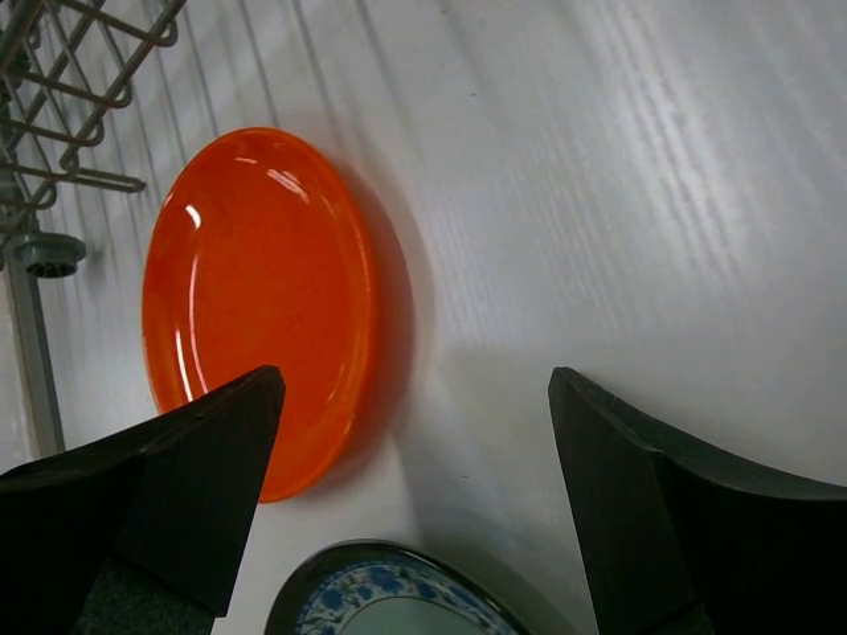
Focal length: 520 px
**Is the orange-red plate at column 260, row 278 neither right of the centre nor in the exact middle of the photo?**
yes

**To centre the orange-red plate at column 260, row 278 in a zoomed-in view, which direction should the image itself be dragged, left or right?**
right

